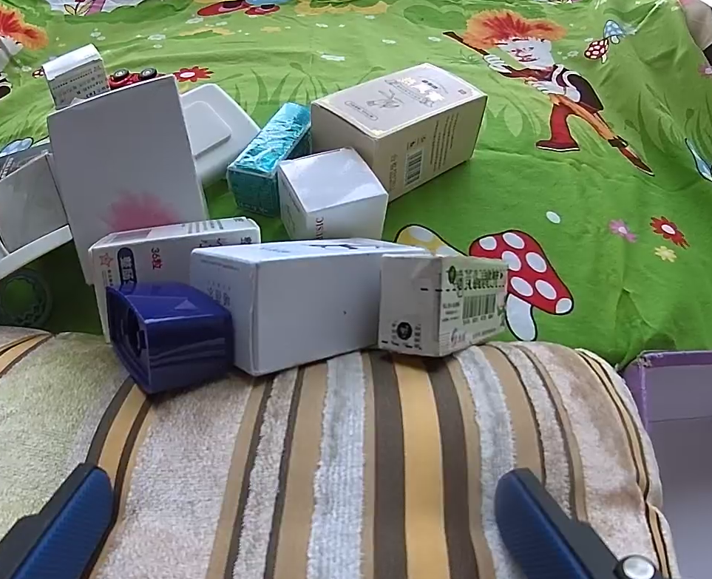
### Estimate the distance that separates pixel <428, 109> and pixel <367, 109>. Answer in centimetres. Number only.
3.4

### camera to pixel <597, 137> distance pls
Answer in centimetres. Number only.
33.8

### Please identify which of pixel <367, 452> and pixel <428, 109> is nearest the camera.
pixel <367, 452>

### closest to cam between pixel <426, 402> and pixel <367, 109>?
pixel <426, 402>

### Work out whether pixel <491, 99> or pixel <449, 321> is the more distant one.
pixel <491, 99>

